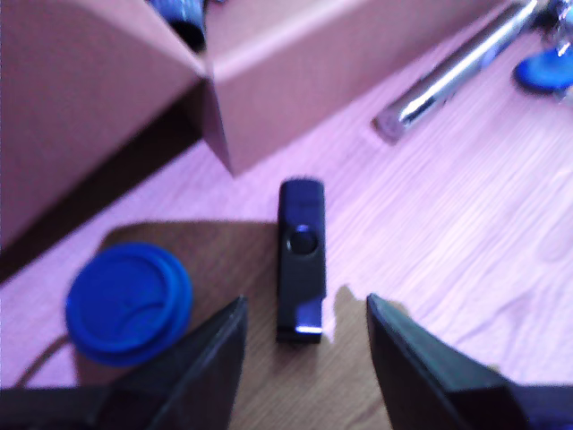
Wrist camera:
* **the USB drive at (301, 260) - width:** 0.7 in
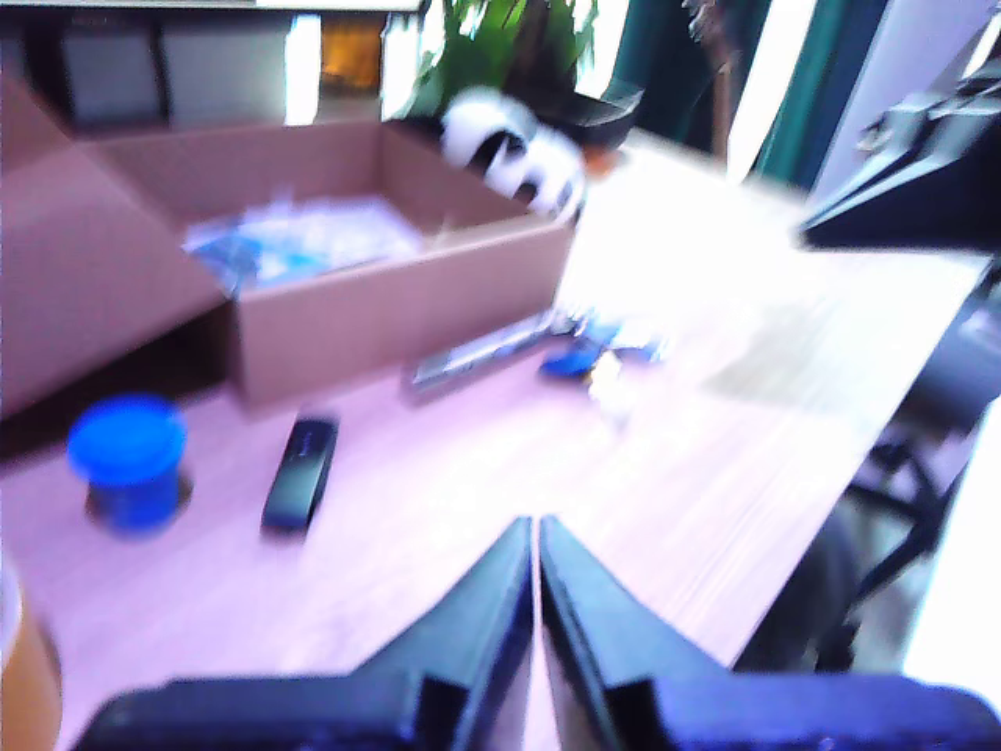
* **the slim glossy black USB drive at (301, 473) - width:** 0.8 in
